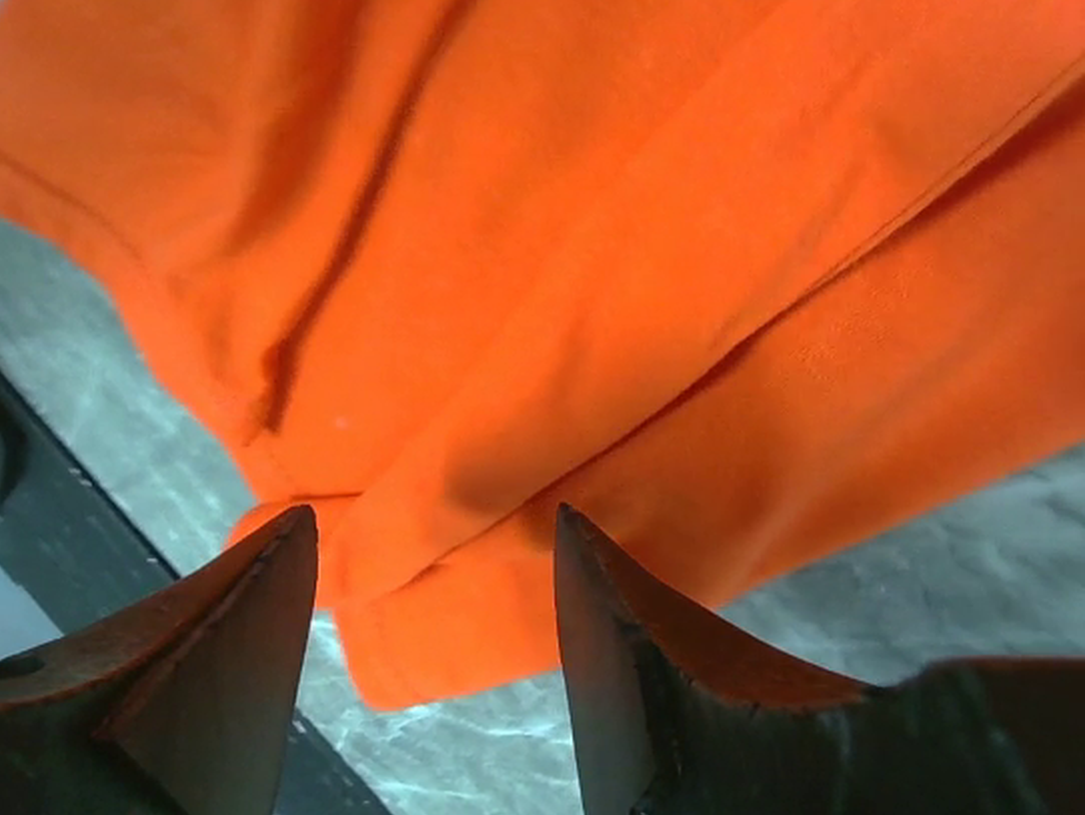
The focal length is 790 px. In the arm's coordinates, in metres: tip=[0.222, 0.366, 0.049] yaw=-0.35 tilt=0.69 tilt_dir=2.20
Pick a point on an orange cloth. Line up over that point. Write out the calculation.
Orange cloth: at (687, 245)
Going straight down, the gripper lands at: (501, 466)
Gap right in the image ≈ 0.032 m
Gap up in the image ≈ 0.052 m
Image right, in the arm's axes = (cos(yaw), sin(yaw)) = (cos(-0.35), sin(-0.35)) = (0.939, -0.343)
Image up, in the arm's axes = (-sin(yaw), cos(yaw)) = (0.343, 0.939)
Move = gap right * image right + gap up * image up = 0.032 * (0.939, -0.343) + 0.052 * (0.343, 0.939) = (0.048, 0.038) m
New position = tip + move = (0.222, 0.366) + (0.048, 0.038) = (0.270, 0.404) m
Length of the move = sqrt(0.048^2 + 0.038^2) = 0.061 m
Lined up to begin with (within 0.02 m)? 0.061 >= 0.02, so no
